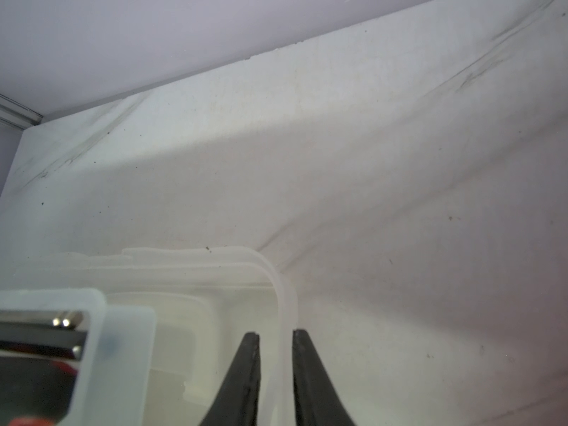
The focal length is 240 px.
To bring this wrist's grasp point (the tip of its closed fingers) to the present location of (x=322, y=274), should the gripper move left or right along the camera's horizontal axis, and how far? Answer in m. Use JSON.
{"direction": "right", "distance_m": 0.028}

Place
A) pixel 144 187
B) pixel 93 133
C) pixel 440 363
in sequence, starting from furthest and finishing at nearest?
pixel 93 133, pixel 144 187, pixel 440 363

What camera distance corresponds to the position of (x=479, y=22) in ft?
0.543

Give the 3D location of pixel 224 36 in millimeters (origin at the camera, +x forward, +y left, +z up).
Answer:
(233, 59, 164)

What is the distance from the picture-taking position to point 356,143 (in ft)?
0.570

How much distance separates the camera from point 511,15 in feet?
0.523

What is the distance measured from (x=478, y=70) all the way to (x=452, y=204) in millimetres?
86

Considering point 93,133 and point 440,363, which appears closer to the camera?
point 440,363

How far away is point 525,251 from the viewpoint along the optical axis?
0.128 meters

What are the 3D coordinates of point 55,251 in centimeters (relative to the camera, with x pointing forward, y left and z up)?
(26.7, 26.6, -4.2)

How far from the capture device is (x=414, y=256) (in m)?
0.144

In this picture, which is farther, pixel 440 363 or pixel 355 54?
pixel 355 54

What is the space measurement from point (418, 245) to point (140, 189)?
252 mm

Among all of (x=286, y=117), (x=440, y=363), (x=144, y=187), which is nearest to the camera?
(x=440, y=363)

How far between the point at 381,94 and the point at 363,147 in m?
0.041

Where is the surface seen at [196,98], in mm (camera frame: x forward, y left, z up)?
(249, 94, 114)

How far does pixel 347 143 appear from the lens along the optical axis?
176 mm

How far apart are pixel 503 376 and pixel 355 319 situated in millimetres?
69

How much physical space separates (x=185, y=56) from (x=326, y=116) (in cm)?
18.1

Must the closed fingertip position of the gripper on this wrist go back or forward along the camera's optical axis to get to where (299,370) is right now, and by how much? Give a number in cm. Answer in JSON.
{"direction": "back", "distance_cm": 2.0}

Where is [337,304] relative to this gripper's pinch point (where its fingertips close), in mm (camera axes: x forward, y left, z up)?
(56, -36, -3)

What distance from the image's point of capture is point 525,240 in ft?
0.423

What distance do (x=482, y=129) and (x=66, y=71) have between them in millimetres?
437

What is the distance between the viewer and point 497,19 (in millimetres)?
162

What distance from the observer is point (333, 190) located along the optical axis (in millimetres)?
171

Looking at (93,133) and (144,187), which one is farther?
(93,133)

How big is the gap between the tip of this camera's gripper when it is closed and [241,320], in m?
0.087
